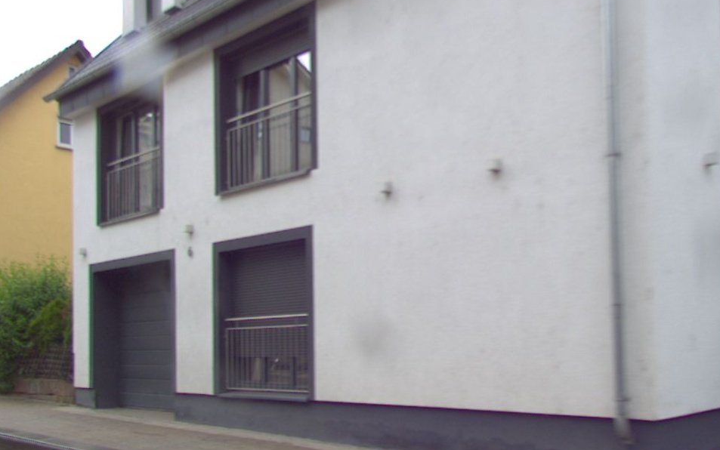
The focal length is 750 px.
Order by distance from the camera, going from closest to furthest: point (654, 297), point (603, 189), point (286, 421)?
1. point (654, 297)
2. point (603, 189)
3. point (286, 421)

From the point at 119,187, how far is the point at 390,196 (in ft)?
24.0

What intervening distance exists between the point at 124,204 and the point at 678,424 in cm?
1085

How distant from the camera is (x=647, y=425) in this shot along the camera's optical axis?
6221 millimetres

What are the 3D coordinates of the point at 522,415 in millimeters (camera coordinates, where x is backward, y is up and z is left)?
(-7173, -1826, -1601)

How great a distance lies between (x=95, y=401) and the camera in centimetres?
1413

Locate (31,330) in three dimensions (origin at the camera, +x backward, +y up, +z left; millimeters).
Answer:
(-15988, -2122, 6588)

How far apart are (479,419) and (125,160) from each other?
31.6 feet

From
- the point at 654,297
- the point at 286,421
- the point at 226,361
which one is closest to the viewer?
the point at 654,297

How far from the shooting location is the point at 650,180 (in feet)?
21.1

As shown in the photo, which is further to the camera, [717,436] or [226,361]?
[226,361]

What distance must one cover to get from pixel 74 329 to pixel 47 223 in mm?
8905

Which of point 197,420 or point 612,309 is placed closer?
point 612,309

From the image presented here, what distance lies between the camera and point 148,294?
1388 cm

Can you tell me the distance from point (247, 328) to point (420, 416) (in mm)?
3787

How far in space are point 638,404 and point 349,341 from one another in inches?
151

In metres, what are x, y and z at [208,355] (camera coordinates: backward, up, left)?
(-11.37, -1.89, 2.21)

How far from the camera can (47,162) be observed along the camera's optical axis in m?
23.7

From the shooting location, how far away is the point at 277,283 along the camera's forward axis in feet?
35.1

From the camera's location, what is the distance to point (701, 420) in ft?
22.0

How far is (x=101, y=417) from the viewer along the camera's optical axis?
13120 millimetres

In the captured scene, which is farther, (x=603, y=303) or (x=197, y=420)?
(x=197, y=420)

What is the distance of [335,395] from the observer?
363 inches
